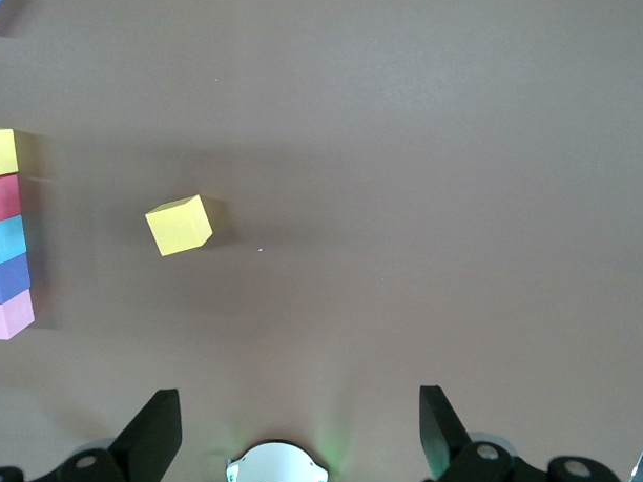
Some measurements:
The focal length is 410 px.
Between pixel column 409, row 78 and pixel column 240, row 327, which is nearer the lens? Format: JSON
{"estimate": "pixel column 409, row 78"}
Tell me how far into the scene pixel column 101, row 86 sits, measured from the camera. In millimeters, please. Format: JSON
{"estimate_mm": 556}
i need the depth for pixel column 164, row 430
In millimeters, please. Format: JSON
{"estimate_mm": 134}
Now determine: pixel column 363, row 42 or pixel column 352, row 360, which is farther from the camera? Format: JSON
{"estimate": "pixel column 352, row 360"}
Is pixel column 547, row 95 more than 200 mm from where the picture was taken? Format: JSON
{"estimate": true}
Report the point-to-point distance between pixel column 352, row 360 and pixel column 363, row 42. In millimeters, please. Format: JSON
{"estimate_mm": 487}
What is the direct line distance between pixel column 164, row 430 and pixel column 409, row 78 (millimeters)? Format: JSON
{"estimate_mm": 527}
